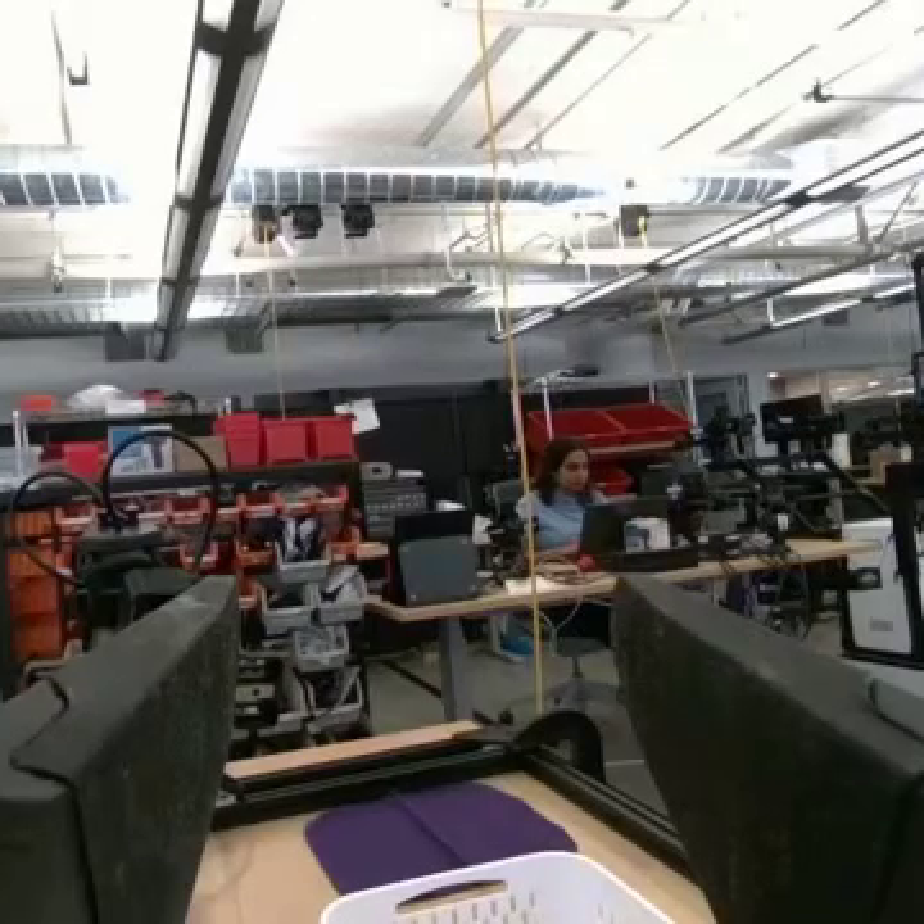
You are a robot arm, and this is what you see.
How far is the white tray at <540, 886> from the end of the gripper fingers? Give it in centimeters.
Something like 39.6 centimeters.
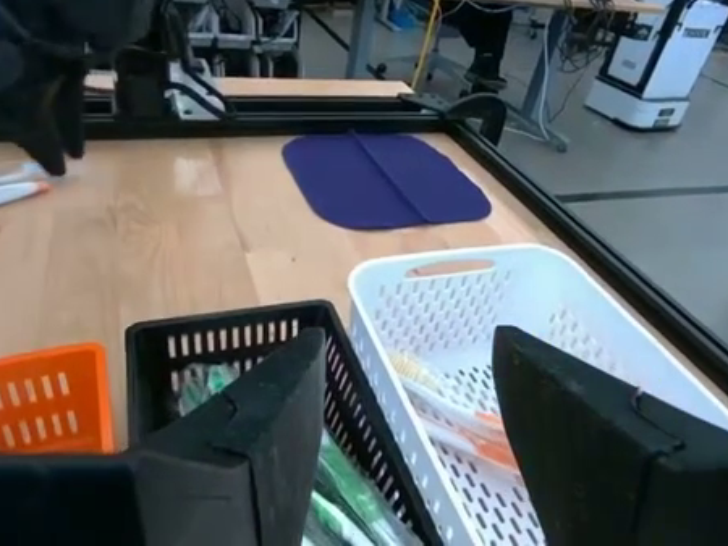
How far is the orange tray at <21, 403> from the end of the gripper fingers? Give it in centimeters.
Something like 22.3 centimeters.
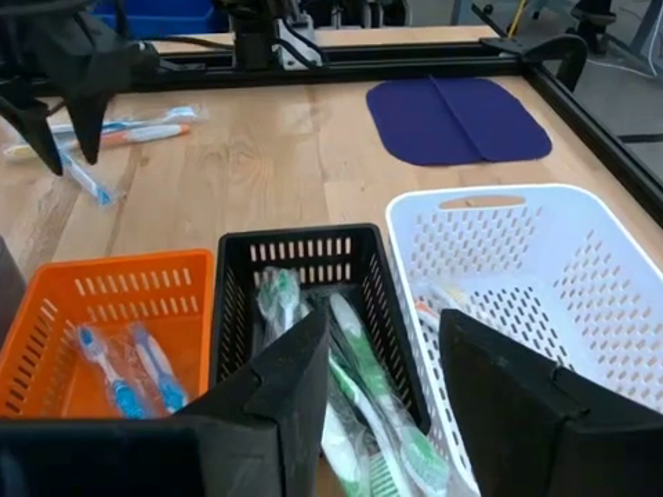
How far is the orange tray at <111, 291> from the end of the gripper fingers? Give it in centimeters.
Something like 25.1 centimeters.
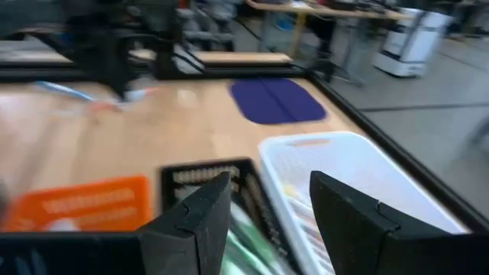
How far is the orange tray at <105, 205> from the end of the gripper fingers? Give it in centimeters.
Something like 21.9 centimeters.
